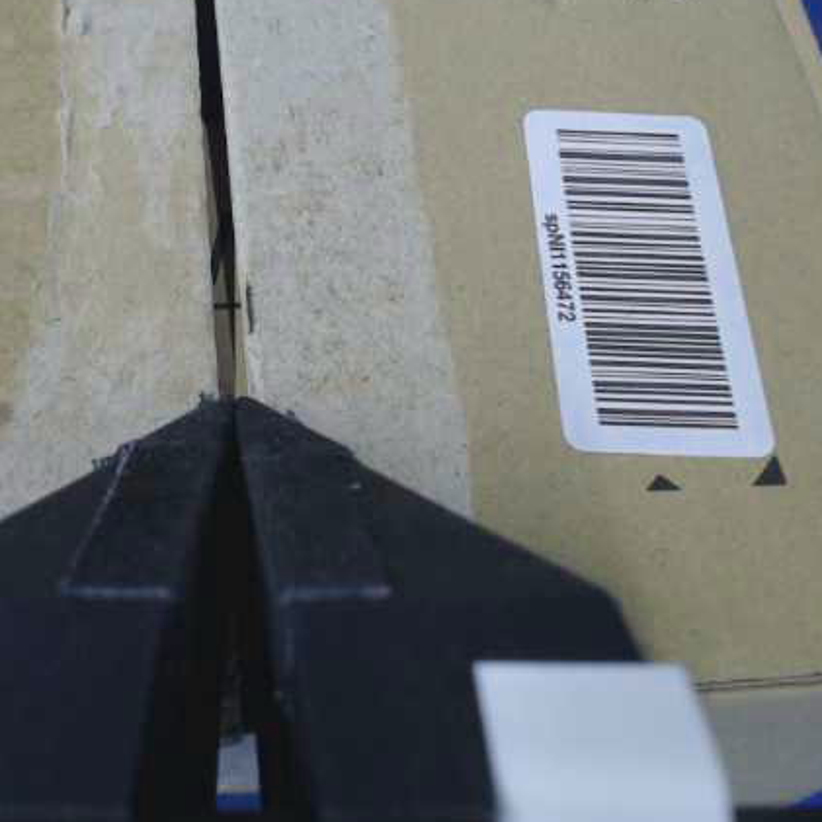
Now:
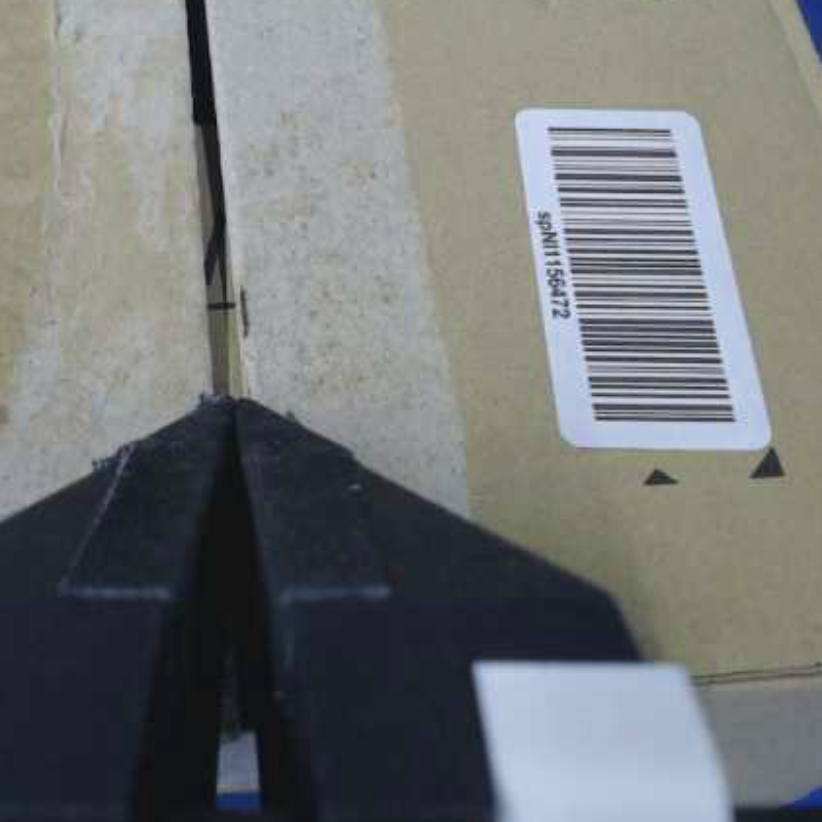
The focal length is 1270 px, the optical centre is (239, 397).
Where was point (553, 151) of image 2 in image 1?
[561, 153]
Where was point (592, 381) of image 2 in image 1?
[597, 386]
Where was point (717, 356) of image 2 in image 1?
[721, 363]
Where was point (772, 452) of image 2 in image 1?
[774, 460]
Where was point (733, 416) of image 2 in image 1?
[736, 424]
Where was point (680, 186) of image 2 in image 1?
[687, 191]
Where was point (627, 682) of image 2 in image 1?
on the gripper
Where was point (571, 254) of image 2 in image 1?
[577, 258]
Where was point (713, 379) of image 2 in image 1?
[717, 386]
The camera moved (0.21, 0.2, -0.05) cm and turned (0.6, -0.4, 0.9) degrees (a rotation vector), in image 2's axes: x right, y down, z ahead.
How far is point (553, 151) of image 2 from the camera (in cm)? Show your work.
In image 1: (561, 153)
Lens distortion: small
With the camera's turn undone = (561, 153) rotated by (-0.6, 0.4, -0.9) degrees = (566, 161)
Disparity in x = 566 - 553 = 13 px
Pixels from centre = 566 - 239 = 327 px
Depth = (focal length * move right - pixels from centre * move ahead) / disparity = (1270 * 0.21 - 327 * (-0.05)) / 13 = (266.7 - (-16.35)) / 13 = 283.05 / 13 = 21.8 cm
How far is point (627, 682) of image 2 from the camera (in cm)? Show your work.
In image 1: it moves with the camera, so can't triangulate
Estimated depth: about 8.2 cm
